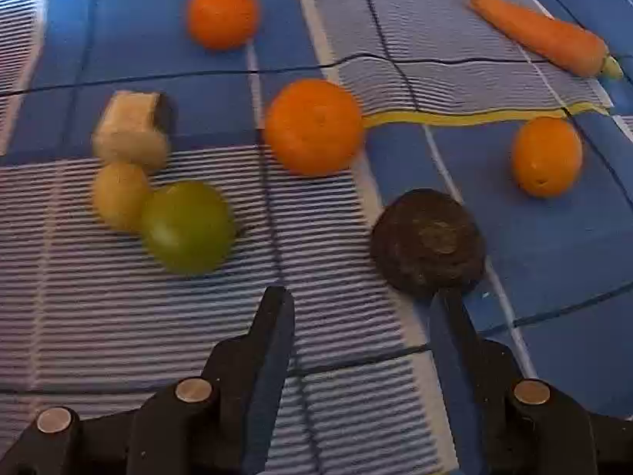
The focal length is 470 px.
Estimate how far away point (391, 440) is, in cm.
13.3
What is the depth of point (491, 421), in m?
0.072
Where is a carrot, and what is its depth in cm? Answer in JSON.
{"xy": [541, 30], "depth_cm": 27.7}
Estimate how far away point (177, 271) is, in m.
0.151
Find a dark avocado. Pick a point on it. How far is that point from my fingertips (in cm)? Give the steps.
Where the fingertips would meet: at (357, 299), depth ≈ 13.1 cm
Dark avocado: at (427, 252), depth ≈ 16.0 cm
Ahead = object depth − fingertip depth = 16.0 − 13.1 = 2.9 cm
Right of the fingertips ≈ 2.4 cm
Down from the fingertips ≈ -0.8 cm
Straight-line distance = √(ahead² + right² + down²) = √(2.9² + 2.4² + (-0.8)²) = 3.8 cm
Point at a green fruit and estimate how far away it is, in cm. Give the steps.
Pixel: (189, 227)
Edge pixels: (189, 180), (189, 274)
Size in the image = 274 − 180 = 94 px
Real size ≈ 3.2 cm
Distance = focal length × real size / size in the image = 470 × 3.2 / 94 = 16.0 cm
